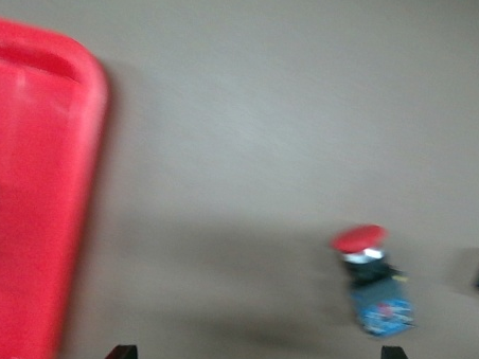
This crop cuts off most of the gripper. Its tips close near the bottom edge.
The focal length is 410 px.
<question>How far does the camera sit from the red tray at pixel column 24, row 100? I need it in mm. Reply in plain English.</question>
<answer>The distance from the camera to the red tray at pixel column 24, row 100 is 297mm.</answer>
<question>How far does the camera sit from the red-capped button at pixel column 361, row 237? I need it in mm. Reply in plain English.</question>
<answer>The distance from the camera to the red-capped button at pixel column 361, row 237 is 291mm.</answer>
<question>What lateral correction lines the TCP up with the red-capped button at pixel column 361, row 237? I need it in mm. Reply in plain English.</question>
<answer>Compared with the fingertips, the red-capped button at pixel column 361, row 237 sits off to the side by 63mm right.</answer>
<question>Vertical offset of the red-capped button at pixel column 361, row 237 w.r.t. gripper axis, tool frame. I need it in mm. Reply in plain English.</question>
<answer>In the wrist camera image, the vertical offset of the red-capped button at pixel column 361, row 237 from the gripper's pointing line is 24mm up.</answer>
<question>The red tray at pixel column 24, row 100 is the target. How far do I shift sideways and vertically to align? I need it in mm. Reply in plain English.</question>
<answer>Centering the claw on the red tray at pixel column 24, row 100 means moving it 181mm left and 123mm up.</answer>
